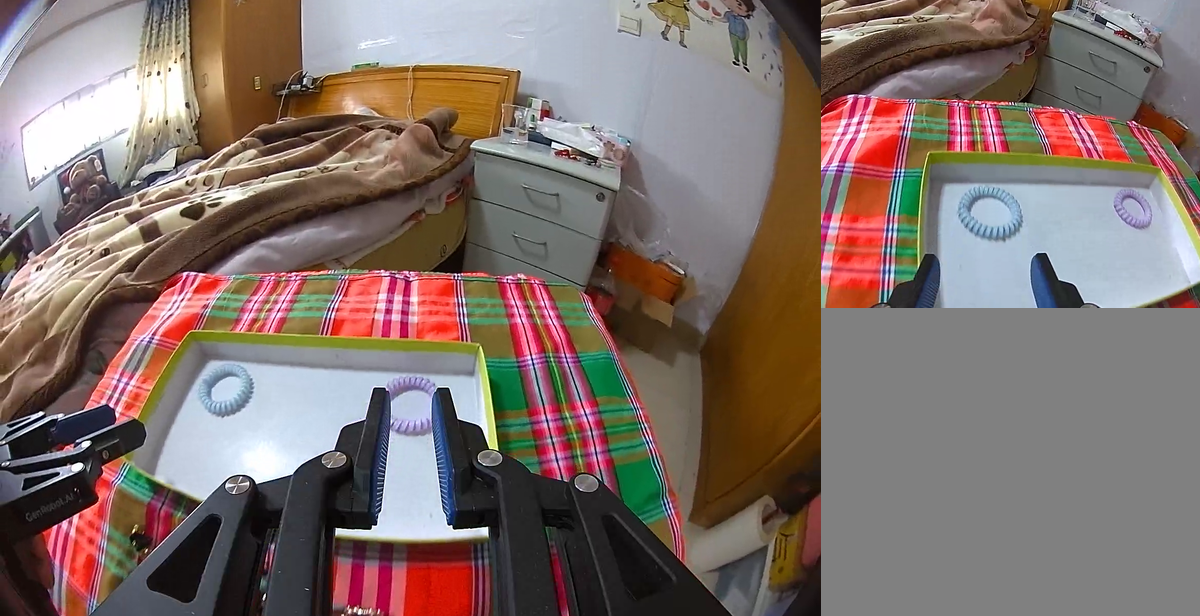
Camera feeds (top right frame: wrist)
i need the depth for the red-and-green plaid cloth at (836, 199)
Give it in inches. about 7.5 inches
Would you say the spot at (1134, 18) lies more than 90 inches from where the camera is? no
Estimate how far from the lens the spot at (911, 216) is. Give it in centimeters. about 20.1 centimeters
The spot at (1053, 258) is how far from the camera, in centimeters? about 20.3 centimeters
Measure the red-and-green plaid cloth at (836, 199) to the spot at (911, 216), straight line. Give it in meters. about 0.073 meters
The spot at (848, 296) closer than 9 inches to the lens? yes
